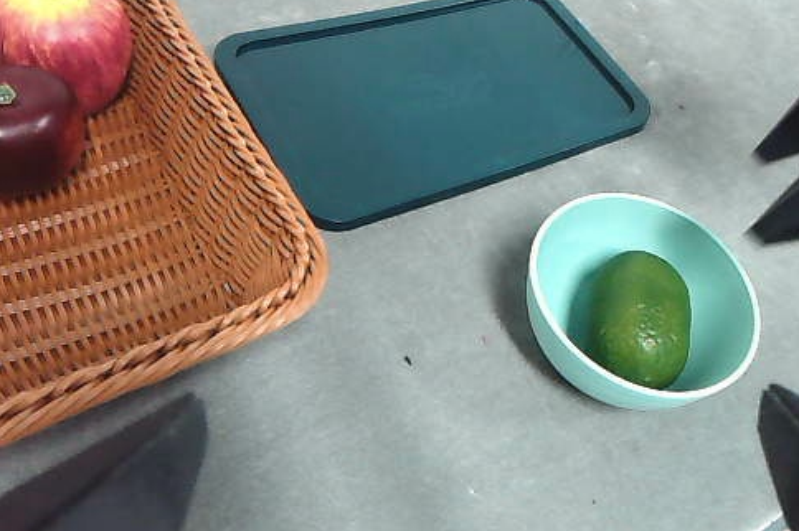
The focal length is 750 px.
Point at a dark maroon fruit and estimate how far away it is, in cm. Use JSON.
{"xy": [10, 122], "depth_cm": 32.9}
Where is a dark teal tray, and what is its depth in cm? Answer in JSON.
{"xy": [426, 99], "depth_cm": 49.2}
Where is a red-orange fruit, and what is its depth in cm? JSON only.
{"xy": [55, 30], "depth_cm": 36.0}
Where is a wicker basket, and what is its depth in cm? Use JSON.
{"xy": [146, 263], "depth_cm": 36.6}
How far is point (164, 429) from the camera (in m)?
0.11
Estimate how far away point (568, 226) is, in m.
0.40
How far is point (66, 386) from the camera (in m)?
0.27
